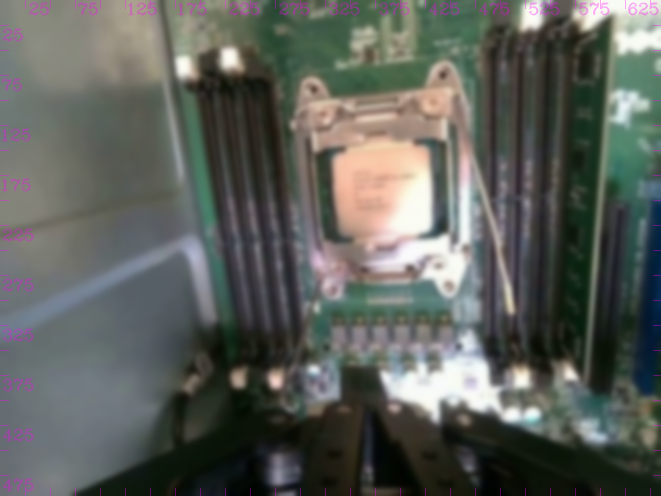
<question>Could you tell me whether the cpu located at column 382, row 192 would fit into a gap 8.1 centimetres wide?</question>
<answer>yes</answer>
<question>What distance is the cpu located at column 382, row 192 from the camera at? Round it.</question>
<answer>around 18 centimetres</answer>
